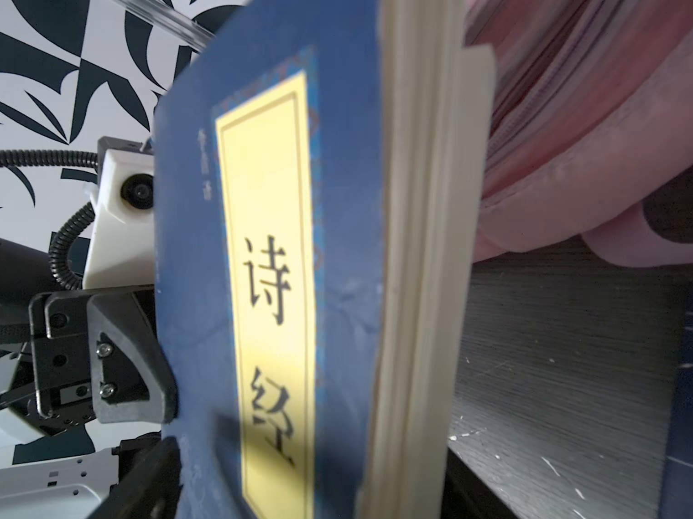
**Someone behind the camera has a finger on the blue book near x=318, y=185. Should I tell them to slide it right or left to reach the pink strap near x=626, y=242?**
Right

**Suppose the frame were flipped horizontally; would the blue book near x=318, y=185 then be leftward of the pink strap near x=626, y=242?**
No

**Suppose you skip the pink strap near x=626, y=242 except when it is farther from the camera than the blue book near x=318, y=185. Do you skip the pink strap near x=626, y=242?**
No

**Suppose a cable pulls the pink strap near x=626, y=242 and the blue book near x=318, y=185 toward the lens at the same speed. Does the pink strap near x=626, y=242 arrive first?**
No

